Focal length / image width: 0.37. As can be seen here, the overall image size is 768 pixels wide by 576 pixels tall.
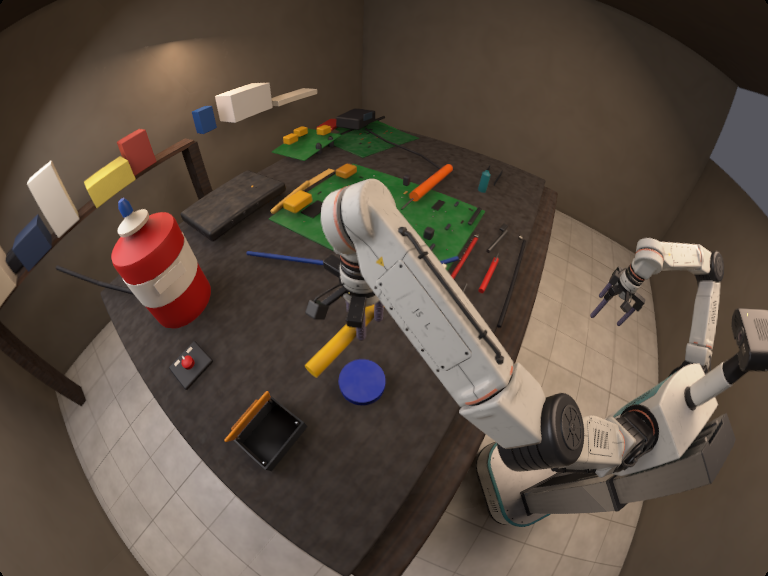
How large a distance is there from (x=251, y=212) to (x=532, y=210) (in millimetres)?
1594

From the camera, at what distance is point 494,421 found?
29.5 centimetres

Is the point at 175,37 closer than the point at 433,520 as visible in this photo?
No

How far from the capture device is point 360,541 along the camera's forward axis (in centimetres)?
55.3

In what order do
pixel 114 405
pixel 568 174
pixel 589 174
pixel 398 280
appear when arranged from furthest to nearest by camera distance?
1. pixel 568 174
2. pixel 589 174
3. pixel 114 405
4. pixel 398 280

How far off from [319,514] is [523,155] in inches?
141.69

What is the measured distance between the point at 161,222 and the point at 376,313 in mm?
836

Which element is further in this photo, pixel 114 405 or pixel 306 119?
pixel 306 119

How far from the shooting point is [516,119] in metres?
2.60

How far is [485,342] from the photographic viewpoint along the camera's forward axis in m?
0.30

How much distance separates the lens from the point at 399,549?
0.57 metres

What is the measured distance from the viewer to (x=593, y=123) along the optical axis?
209.7 cm

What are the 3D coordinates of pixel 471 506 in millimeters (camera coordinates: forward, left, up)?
(1181, -469, -1171)

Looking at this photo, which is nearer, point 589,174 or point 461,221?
point 461,221

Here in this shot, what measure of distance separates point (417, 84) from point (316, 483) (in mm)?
3838

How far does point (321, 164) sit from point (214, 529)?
7.675 feet

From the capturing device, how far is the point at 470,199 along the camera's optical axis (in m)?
1.55

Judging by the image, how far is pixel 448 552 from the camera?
101.3 cm

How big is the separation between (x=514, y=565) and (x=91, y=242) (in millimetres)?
3533

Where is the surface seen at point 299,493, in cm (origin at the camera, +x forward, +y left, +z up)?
(63.0, 23.3, -56.7)

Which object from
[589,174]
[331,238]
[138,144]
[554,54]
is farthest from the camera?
[589,174]

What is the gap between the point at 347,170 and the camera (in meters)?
1.55

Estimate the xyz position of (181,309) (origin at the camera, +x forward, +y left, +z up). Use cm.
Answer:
(89.2, 75.9, -8.1)
